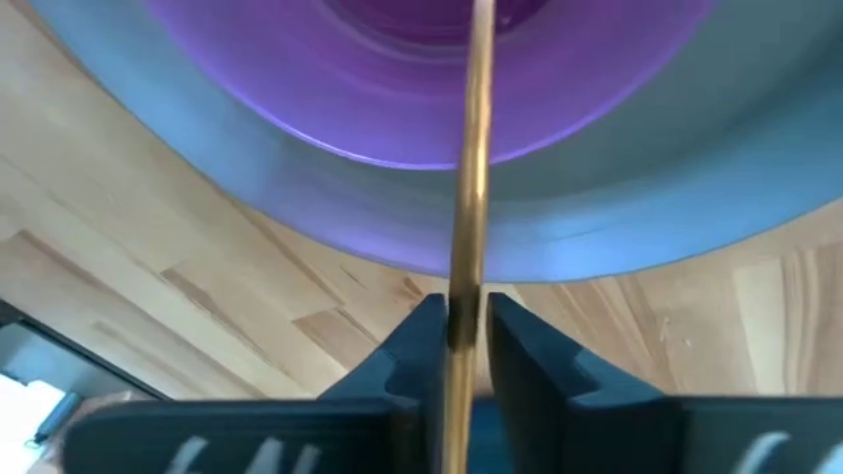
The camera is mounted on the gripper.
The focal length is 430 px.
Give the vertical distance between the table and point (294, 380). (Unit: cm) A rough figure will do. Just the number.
0
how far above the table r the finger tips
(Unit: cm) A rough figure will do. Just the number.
7
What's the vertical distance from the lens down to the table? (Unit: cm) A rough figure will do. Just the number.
14
